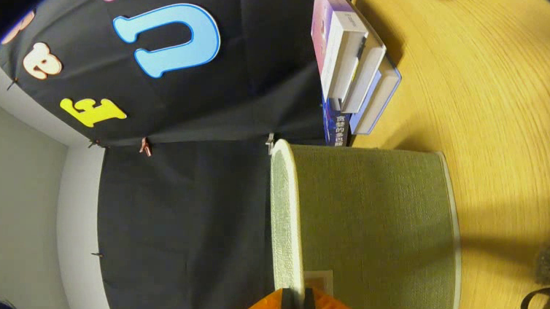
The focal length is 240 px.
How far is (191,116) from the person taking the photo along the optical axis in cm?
110.6

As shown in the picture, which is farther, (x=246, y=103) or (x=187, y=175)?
(x=187, y=175)

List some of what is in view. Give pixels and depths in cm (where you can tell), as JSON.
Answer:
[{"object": "wooden table", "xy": [505, 89]}, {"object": "grey wall", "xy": [9, 213]}, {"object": "green fabric storage box", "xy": [374, 235], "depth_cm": 16.8}]

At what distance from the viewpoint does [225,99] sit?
982mm

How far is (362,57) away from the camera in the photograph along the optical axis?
11.01 inches

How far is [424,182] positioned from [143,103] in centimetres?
110.9

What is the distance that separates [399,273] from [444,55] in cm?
25.9

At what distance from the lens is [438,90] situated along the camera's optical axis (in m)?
0.221

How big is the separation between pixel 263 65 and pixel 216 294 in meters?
1.123

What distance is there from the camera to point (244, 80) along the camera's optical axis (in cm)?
85.8

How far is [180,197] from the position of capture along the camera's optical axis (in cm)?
113.3

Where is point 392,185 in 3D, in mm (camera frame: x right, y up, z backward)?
(103, -28, -190)

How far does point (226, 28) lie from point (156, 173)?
955mm

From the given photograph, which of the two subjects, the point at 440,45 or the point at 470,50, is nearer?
the point at 470,50

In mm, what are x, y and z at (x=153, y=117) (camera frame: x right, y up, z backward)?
(-610, 234, -1091)

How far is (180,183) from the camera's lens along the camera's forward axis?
45.80 inches

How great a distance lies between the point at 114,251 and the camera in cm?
106.8

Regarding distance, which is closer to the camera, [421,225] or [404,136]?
[421,225]
